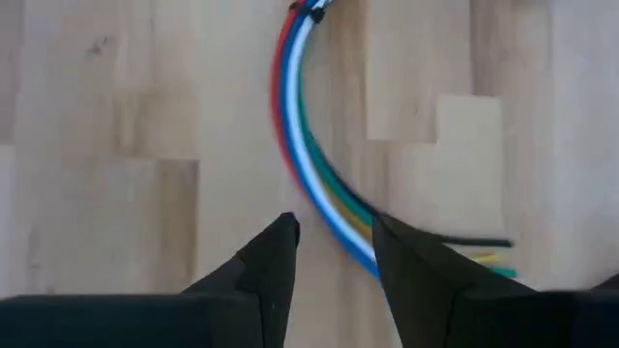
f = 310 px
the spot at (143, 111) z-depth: 161mm
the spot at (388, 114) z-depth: 182mm
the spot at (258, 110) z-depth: 171mm
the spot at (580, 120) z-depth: 203mm
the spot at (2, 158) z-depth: 149mm
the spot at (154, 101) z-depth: 163mm
